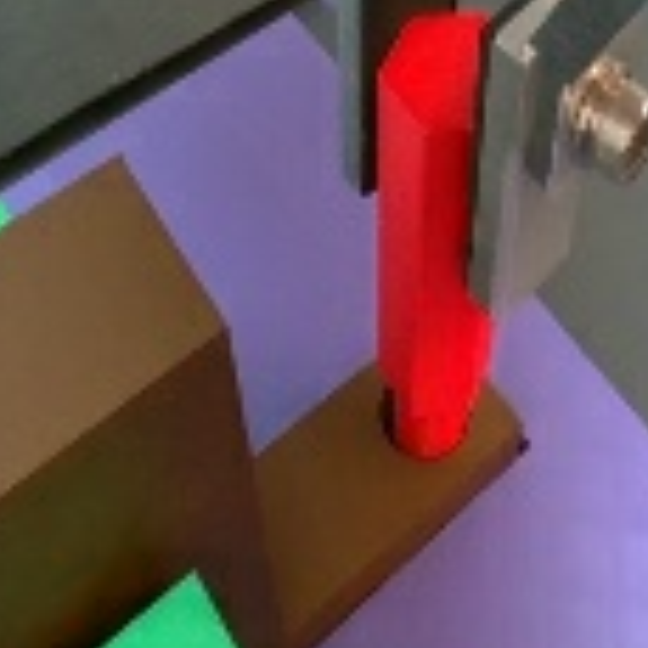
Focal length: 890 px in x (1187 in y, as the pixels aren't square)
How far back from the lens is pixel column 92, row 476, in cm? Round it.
11cm
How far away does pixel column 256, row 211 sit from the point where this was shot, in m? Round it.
0.23m
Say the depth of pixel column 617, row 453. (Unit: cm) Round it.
19cm
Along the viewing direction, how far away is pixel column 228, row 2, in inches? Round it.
14in
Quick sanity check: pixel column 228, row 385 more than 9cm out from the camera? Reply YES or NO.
YES
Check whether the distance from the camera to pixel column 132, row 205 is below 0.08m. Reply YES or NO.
NO
